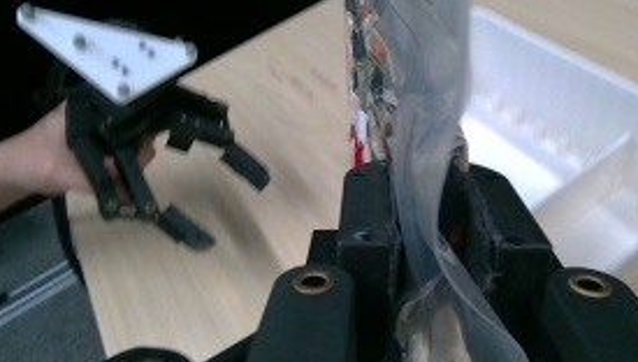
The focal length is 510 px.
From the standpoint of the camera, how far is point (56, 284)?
1347 millimetres

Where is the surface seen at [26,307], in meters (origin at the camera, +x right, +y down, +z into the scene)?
(-0.717, 0.311, 1.331)

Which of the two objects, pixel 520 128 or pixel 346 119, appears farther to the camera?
pixel 346 119

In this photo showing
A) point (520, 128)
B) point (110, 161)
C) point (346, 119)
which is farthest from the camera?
point (346, 119)

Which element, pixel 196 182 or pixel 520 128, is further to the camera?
pixel 196 182

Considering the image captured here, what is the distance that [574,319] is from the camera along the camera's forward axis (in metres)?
0.061

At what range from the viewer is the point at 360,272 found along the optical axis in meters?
0.076

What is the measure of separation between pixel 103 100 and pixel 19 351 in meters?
1.164

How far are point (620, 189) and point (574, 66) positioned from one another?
0.096 metres

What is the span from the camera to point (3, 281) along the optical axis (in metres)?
1.394

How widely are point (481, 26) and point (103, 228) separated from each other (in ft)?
1.251

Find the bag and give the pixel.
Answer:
[402, 61]

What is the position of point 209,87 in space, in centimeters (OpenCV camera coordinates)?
(-12.3, -10.8, 59.1)

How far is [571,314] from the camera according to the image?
0.062m

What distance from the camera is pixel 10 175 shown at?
388 mm

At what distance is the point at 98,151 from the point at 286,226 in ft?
0.512

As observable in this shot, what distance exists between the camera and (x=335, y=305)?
66 millimetres

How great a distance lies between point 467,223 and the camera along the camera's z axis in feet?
0.284
